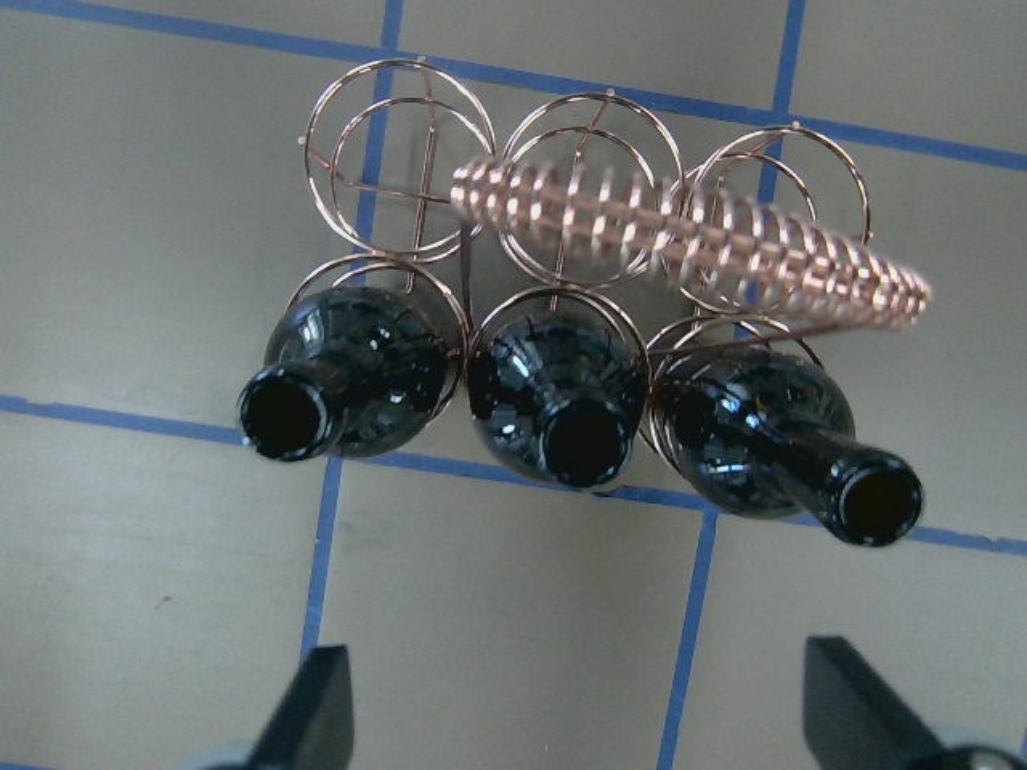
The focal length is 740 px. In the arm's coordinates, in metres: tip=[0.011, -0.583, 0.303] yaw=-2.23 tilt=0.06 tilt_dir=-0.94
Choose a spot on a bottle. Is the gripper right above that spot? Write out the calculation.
Bottle: at (755, 424)
Where the gripper would land: (530, 462)
Offset right in the image: about 0.080 m
Offset up in the image: about 0.038 m
Image right, in the arm's axes = (cos(yaw), sin(yaw)) = (cos(-2.23), sin(-2.23)) = (-0.612, -0.790)
Image up, in the arm's axes = (-sin(yaw), cos(yaw)) = (0.790, -0.612)
Move = offset right * image right + offset up * image up = 0.080 * (-0.612, -0.790) + 0.038 * (0.790, -0.612) = (-0.019, -0.086) m
Target = tip + move = (0.011, -0.583) + (-0.019, -0.086) = (-0.008, -0.669) m
Distance to move = sqrt((-0.019)^2 + (-0.086)^2) = 0.088 m
Lined up (within 0.02 m)? 0.088 >= 0.02, so no
